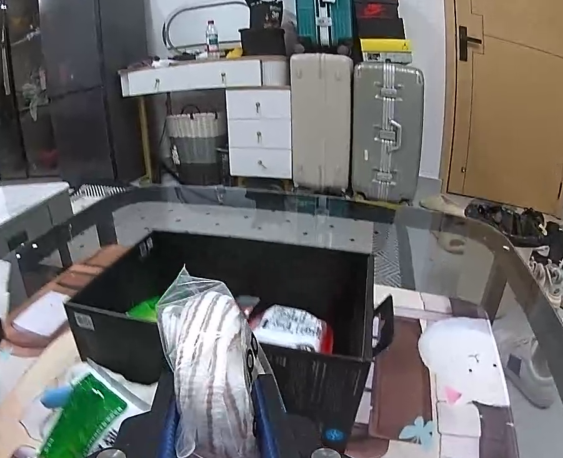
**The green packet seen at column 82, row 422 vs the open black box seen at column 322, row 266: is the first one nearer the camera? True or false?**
true

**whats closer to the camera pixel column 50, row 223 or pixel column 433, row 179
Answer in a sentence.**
Depth-wise, of pixel column 50, row 223 and pixel column 433, row 179, the nearer is pixel column 50, row 223.

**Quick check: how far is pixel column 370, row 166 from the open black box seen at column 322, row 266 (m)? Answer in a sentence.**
The direct distance between pixel column 370, row 166 and the open black box seen at column 322, row 266 works out to 1.67 m.

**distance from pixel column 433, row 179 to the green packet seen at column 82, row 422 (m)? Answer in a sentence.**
distance from pixel column 433, row 179 to the green packet seen at column 82, row 422 is roughly 2.42 m

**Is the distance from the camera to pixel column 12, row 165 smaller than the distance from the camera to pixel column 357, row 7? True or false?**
false

